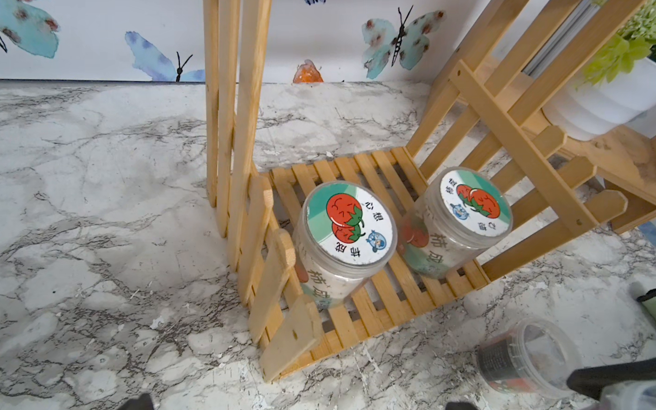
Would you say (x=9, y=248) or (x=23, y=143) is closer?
(x=9, y=248)

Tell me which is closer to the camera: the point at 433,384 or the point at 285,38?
the point at 433,384

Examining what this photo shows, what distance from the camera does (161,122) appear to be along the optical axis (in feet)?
1.282

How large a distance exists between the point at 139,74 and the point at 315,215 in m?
0.351

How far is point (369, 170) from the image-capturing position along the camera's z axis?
432 millimetres

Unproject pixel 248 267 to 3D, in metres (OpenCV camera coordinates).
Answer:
(-0.066, 0.049, 0.246)

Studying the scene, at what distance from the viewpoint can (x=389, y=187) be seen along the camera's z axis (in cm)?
43.9

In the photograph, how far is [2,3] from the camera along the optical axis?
320mm

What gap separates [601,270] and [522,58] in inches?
14.16

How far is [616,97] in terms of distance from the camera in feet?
1.476

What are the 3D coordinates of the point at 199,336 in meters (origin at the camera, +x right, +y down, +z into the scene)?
(-0.120, 0.115, 0.270)

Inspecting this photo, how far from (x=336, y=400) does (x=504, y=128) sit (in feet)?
0.996

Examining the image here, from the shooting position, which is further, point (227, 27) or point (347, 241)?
point (347, 241)

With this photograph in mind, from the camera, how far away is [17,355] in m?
0.217

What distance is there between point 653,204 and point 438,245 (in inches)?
16.40

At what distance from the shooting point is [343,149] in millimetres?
469

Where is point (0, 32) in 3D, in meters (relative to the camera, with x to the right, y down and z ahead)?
(-0.369, -0.181, 0.335)

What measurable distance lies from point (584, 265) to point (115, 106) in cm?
68.7

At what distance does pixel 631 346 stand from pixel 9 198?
2.471ft

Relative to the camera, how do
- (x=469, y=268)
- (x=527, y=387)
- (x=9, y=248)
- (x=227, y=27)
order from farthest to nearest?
(x=469, y=268) > (x=527, y=387) > (x=9, y=248) > (x=227, y=27)

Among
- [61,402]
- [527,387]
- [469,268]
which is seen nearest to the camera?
[61,402]

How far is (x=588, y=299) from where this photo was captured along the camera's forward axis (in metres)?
0.460

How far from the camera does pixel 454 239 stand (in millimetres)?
308
